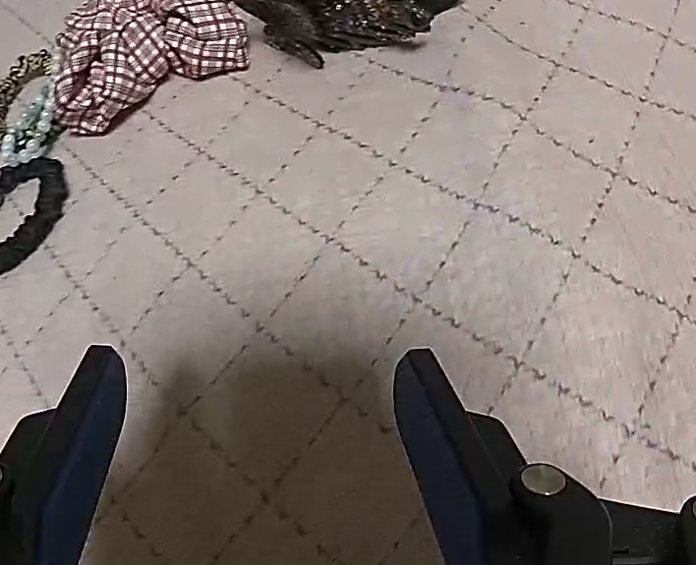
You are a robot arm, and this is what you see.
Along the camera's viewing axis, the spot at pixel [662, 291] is 15 cm out.
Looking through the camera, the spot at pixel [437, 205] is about 18 cm away.
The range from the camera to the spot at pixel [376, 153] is 20 cm.
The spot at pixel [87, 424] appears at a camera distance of 9 cm.
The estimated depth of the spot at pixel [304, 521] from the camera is 15 cm.
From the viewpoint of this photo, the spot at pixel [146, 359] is 18 cm away.
